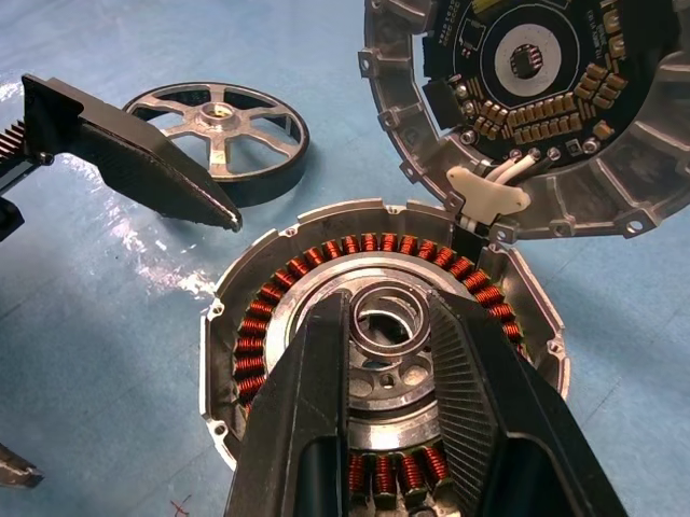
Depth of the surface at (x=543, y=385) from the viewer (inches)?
2.7 inches
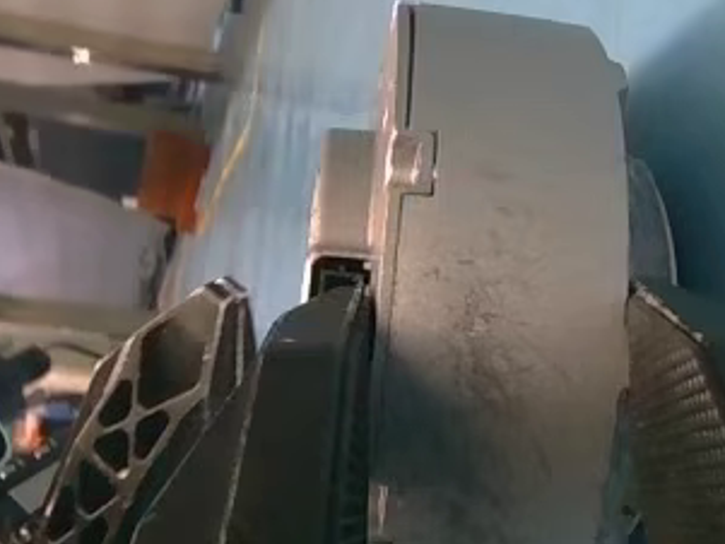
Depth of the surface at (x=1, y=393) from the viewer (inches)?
10.1 inches
